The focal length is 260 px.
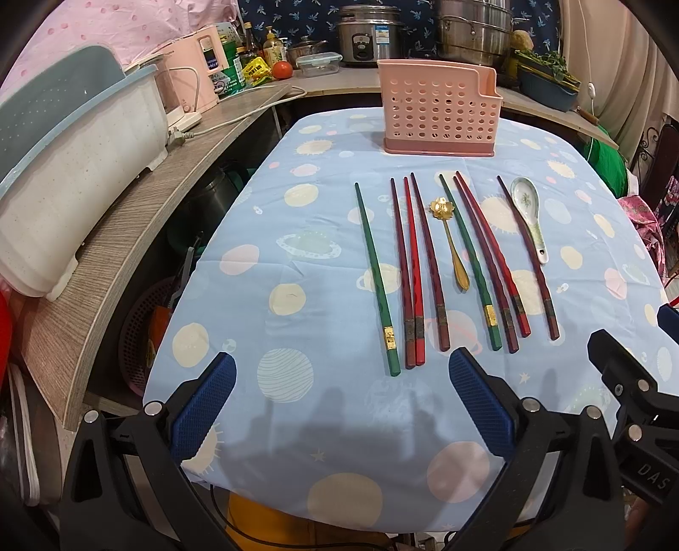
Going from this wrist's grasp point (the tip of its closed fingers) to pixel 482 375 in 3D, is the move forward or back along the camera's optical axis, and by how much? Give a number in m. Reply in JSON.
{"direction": "back", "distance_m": 0.048}

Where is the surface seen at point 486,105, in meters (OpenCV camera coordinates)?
(0.212, -0.247, 0.276)

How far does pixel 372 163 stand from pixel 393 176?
0.046 m

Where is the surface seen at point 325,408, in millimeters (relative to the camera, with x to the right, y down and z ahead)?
(-11, 99, 175)

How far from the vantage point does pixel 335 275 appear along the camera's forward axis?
245 mm

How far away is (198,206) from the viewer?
51.1 centimetres

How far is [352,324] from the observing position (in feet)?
0.702

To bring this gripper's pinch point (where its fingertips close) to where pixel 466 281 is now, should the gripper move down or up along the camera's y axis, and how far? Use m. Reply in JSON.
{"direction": "up", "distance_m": 0.029}

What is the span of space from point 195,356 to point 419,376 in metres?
0.199

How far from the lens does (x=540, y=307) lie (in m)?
0.191

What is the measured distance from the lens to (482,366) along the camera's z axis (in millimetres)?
174

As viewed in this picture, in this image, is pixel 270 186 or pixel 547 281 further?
pixel 270 186

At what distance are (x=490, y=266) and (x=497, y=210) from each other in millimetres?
95

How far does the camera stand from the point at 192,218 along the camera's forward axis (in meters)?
0.527

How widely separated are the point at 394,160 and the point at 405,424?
339 mm

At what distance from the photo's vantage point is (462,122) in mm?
305

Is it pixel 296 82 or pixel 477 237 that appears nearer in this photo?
pixel 477 237

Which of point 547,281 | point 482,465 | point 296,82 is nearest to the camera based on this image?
point 482,465

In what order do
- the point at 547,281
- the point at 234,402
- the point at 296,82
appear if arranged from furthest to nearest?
the point at 296,82 → the point at 547,281 → the point at 234,402

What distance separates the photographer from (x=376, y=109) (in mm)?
504

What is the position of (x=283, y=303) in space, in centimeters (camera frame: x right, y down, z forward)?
(-5.2, 2.6, 23.4)

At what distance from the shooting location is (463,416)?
0.156 metres

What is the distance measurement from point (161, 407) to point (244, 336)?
0.521 ft

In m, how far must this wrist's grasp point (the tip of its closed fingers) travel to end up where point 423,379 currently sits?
0.090

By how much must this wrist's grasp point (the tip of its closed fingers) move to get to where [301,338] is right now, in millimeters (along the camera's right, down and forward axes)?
(-32, 18, 81)

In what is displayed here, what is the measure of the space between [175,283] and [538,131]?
36.50 inches

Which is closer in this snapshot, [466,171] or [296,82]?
[466,171]
